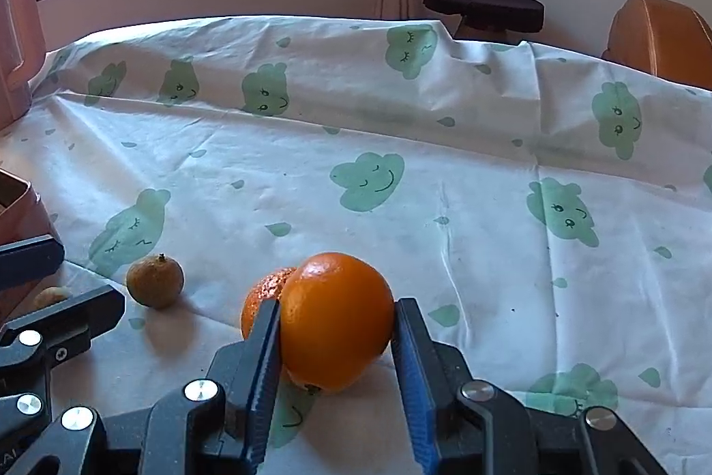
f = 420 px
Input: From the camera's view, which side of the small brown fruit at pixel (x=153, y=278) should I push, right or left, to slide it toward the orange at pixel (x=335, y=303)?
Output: left
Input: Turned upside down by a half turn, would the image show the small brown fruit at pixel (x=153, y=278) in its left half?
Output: no
